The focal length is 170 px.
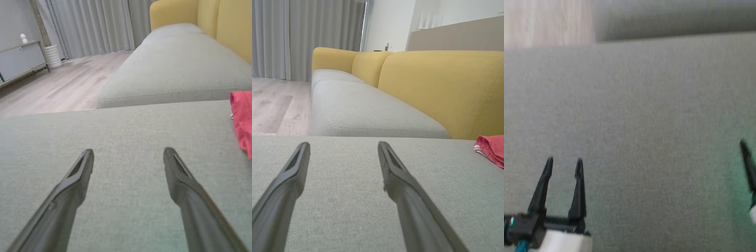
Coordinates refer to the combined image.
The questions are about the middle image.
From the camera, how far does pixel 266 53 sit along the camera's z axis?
289.3cm

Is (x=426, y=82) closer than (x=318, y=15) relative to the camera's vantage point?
Yes

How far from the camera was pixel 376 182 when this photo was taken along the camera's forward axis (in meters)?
0.28

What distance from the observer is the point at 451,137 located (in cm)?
84.5

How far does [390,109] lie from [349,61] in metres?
2.15

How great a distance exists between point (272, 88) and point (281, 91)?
0.26 metres

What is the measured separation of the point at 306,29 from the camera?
305.8cm

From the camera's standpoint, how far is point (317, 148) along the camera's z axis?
13.64 inches

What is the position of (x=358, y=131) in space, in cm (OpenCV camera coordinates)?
(-6.9, 1.9, 62.2)

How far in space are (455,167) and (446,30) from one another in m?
1.33

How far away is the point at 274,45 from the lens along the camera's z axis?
114.65 inches

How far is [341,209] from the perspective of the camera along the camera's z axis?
0.21 metres

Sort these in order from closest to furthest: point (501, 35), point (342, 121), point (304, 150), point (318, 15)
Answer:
point (304, 150)
point (342, 121)
point (501, 35)
point (318, 15)

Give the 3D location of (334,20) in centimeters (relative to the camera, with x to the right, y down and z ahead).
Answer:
(-80.9, -201.1, 318.5)

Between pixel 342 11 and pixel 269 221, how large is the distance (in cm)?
387.7

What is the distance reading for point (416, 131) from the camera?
72.0cm

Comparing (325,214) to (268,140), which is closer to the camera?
(325,214)
